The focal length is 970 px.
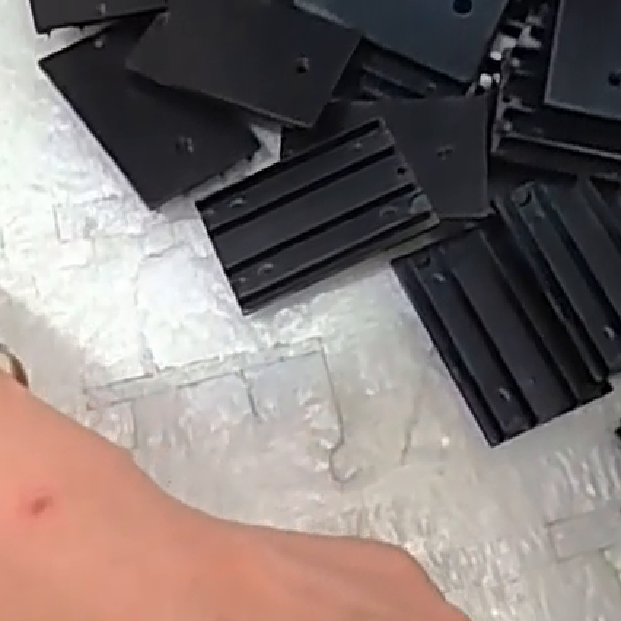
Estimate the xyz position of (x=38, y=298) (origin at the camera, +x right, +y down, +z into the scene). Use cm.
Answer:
(-6.9, -0.3, 24.6)

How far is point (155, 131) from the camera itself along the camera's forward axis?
0.264m

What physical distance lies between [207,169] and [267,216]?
0.023 meters

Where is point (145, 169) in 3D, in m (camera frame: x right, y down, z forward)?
(-0.045, -0.038, 0.262)

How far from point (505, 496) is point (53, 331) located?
11.9 cm

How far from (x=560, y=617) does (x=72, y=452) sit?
0.125 m

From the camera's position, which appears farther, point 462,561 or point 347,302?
point 347,302

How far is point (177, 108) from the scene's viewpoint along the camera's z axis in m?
0.265

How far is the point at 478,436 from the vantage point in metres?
0.242

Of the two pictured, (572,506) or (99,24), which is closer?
(572,506)

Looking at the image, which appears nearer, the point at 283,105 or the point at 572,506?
the point at 572,506

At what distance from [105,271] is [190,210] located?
0.092ft

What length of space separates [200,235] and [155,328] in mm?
30

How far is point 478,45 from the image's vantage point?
0.266 metres

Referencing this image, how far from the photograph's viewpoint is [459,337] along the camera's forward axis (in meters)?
0.249

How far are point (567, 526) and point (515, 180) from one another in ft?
0.292

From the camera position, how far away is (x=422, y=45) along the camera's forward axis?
265 millimetres

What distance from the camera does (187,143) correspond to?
0.262 meters

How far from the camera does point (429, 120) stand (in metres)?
0.261

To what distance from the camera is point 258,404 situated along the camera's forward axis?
24.1cm

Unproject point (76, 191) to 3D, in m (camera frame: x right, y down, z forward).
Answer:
(-0.063, -0.032, 0.259)
